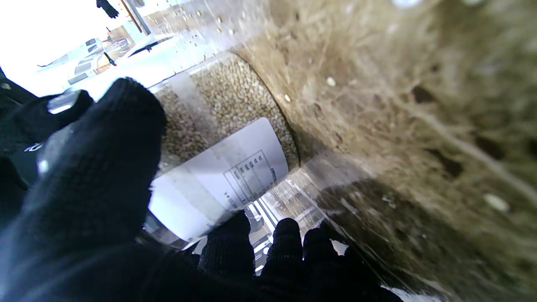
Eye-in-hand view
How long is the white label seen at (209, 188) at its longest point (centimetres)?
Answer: 5.9 cm
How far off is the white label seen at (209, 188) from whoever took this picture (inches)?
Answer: 3.8 in
